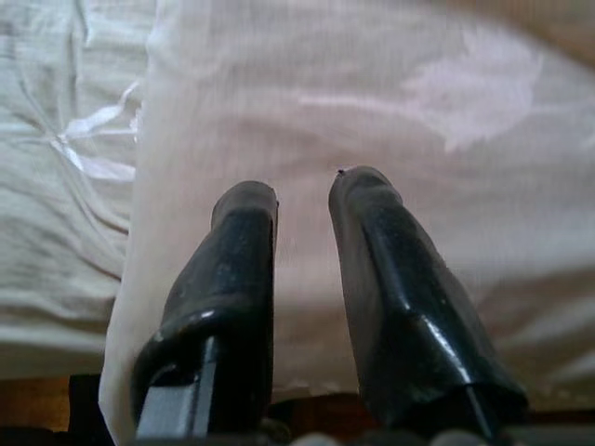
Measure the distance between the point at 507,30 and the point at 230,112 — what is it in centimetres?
12.7

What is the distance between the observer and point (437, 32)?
0.534 ft

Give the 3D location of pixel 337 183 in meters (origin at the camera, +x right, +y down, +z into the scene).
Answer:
(0.013, -0.011, 0.117)

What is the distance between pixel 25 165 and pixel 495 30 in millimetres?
327

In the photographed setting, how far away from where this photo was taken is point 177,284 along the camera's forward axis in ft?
0.214

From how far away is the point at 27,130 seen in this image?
29.8 centimetres

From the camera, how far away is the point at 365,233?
0.070 metres

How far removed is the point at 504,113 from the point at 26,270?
12.62 inches

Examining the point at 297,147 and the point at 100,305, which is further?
the point at 100,305

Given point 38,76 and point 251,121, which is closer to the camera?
point 251,121

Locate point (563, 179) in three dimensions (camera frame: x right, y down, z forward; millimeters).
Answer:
(105, -16, 146)

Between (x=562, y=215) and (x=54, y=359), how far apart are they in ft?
1.131

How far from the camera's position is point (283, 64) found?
0.169 meters

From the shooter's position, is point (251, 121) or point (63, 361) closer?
point (251, 121)

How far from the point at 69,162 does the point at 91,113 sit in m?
0.042

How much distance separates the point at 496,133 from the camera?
0.503 feet

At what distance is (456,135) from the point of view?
6.07 inches

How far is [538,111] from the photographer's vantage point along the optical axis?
154 mm

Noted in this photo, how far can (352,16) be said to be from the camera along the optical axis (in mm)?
168

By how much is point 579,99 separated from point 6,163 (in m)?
0.370

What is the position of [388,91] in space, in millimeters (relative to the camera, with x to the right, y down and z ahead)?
(39, -55, 159)
